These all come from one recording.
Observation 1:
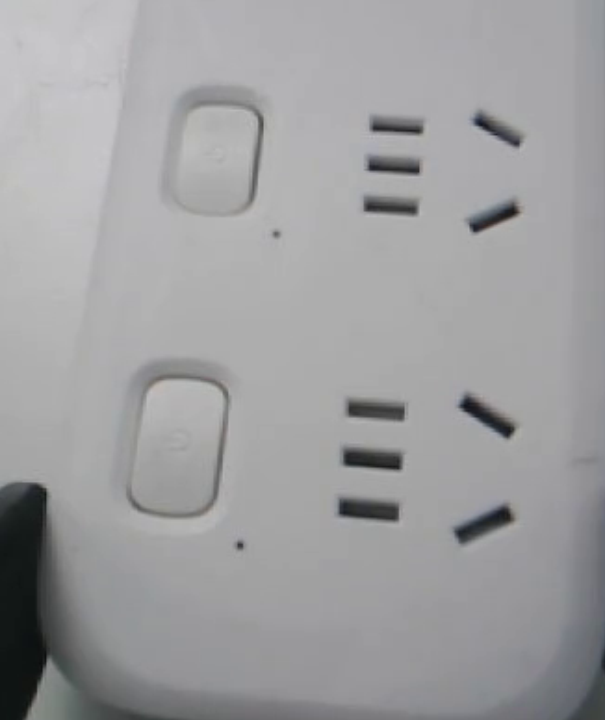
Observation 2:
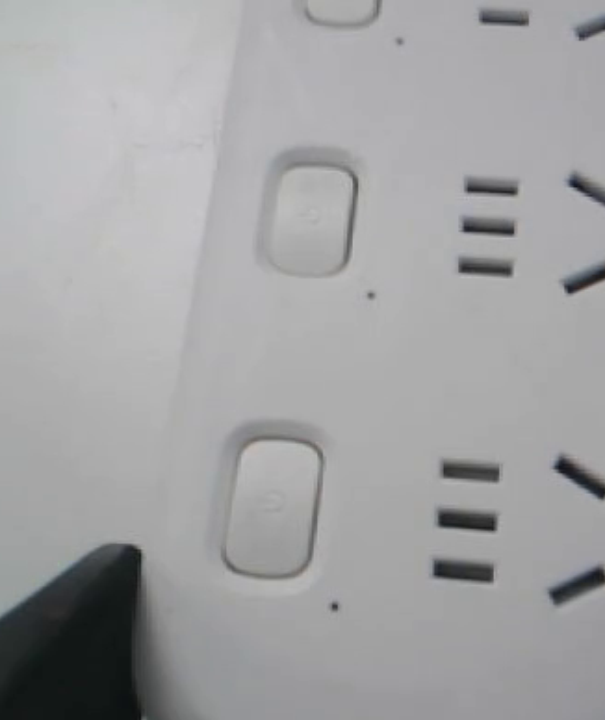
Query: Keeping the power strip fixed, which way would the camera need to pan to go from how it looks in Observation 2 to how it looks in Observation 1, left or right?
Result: Right
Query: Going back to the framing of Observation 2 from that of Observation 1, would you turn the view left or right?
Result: Left
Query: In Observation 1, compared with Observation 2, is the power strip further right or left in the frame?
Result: Left
